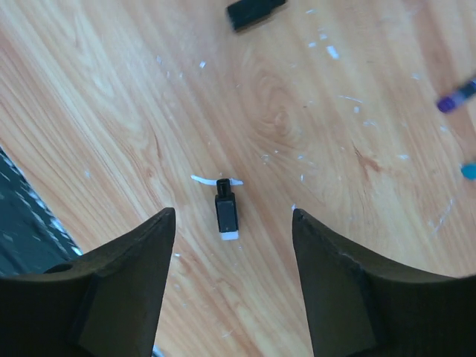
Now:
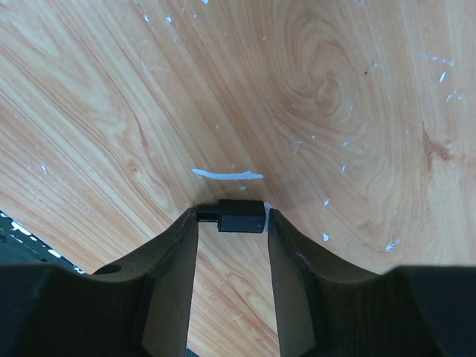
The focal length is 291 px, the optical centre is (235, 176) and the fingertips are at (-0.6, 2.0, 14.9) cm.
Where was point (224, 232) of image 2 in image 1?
[215, 233]
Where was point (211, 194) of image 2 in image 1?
[204, 197]
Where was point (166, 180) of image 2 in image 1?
[171, 184]
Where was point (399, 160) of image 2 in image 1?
[342, 171]
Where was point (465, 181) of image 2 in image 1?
[398, 189]
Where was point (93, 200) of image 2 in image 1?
[116, 201]
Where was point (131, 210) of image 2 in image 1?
[143, 209]
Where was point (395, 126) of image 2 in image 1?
[333, 144]
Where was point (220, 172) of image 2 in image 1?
[211, 178]
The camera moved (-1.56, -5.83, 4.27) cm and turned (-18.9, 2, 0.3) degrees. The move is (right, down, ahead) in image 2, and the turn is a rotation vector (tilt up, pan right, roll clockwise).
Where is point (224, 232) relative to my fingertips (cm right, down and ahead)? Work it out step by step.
In image 1: (215, 233)
Lens distortion: small
Without the rotation = (215, 233) rotated by (18.9, -2, -0.3) degrees = (205, 136)
Disparity in y = 136 - 232 = -96 px
Pixels from centre = 136 - 176 = -40 px
Depth = (focal length * move down - pixels from centre * move ahead) / disparity = (291 * (-5.83) - (-40) * 4.27) / (-96) = (-1696.53 - (-170.8)) / (-96) = -1525.73 / (-96) = 15.9 cm
Right of the camera = (x - centre x) * depth / focal length = (224 - 235) * 15.9 / 291 = -0.6 cm
Down from the camera = (y - centre y) * depth / focal length = (232 - 176) * 15.9 / 291 = 3.1 cm
Offset = (right, down, depth) - fingertips = (-0.6, 3.1, 15.9) - (-0.6, 2.0, 14.9) = (0.0, 1.1, 1.0) cm
Between the fingers? maybe
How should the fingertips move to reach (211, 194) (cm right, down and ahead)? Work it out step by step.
In image 1: (204, 197)
Lens distortion: small
Without the rotation = (204, 197) rotated by (18.9, -2, -0.3) degrees = (192, 99)
Disparity in y = 99 - 194 = -95 px
Pixels from centre = 99 - 176 = -77 px
Depth = (focal length * move down - pixels from centre * move ahead) / disparity = (291 * (-5.83) - (-77) * 4.27) / (-95) = (-1696.53 - (-328.79)) / (-95) = -1367.74 / (-95) = 14.4 cm
Right of the camera = (x - centre x) * depth / focal length = (211 - 235) * 14.4 / 291 = -1.2 cm
Down from the camera = (y - centre y) * depth / focal length = (194 - 176) * 14.4 / 291 = 0.9 cm
Offset = (right, down, depth) - fingertips = (-1.2, 0.9, 14.4) - (-0.6, 2.0, 14.9) = (-0.6, -1.1, -0.5) cm
Between the fingers? maybe
